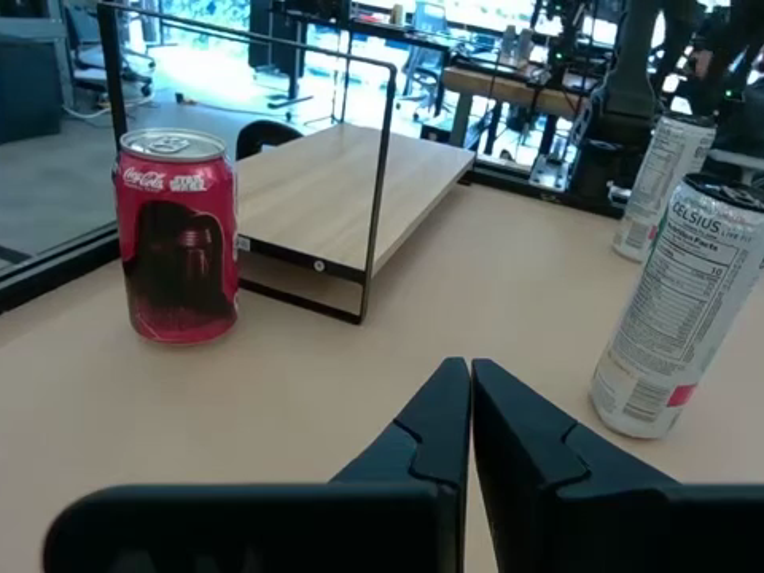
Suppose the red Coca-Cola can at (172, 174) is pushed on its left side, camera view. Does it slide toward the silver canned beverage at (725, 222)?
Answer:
yes
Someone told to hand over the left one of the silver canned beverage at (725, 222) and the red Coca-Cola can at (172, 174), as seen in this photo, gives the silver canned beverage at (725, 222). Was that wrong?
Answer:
yes
